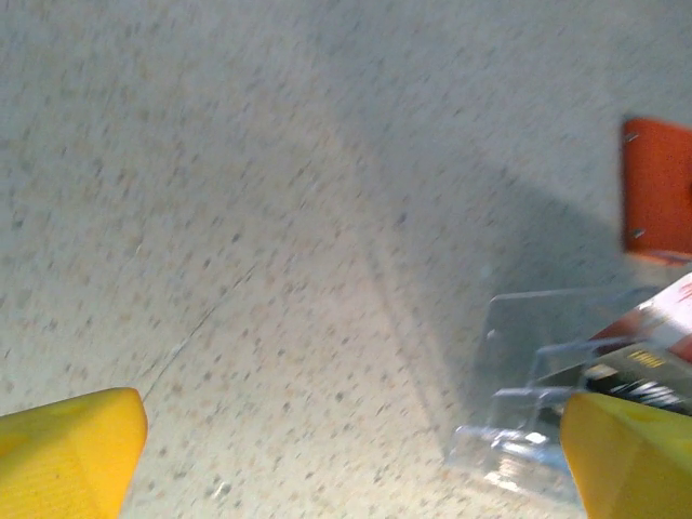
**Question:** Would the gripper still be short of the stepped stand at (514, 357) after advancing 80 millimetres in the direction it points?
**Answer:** Yes.

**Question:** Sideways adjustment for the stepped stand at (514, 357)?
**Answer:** Right: 100 millimetres.

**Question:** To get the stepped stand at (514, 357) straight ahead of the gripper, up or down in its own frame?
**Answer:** Down.

